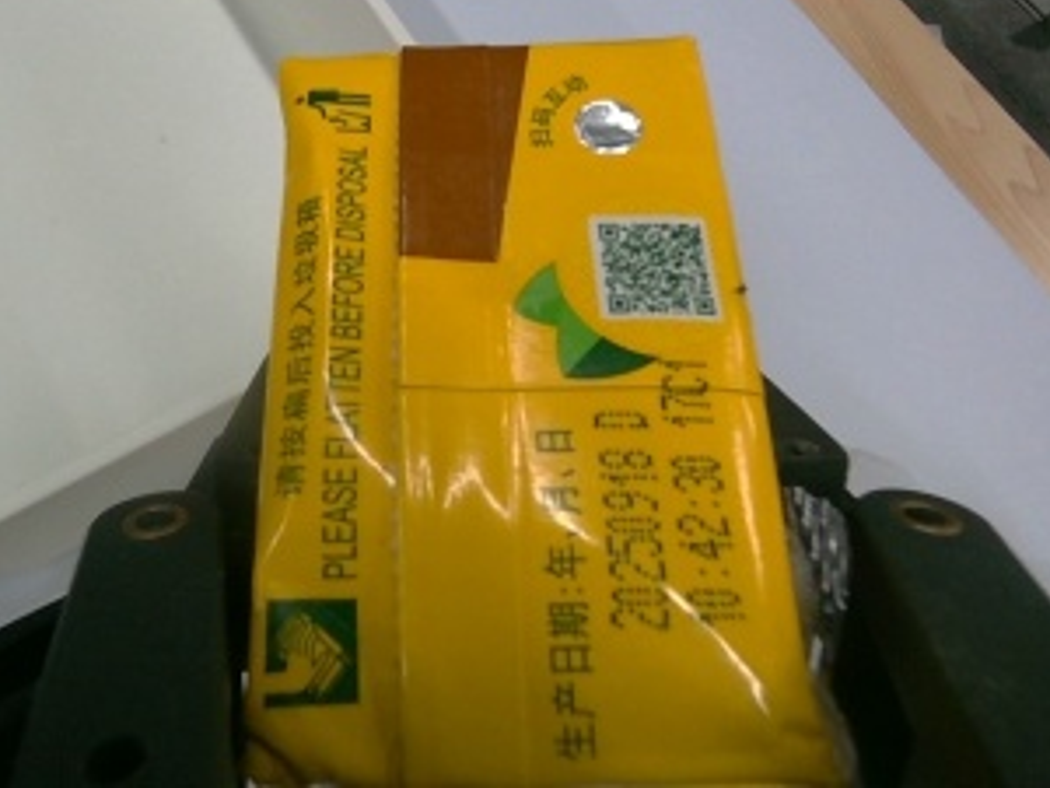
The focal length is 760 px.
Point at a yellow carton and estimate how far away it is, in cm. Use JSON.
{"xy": [530, 618], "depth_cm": 6.6}
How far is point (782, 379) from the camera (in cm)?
27.0
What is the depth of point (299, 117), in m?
0.086
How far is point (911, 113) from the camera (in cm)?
33.6
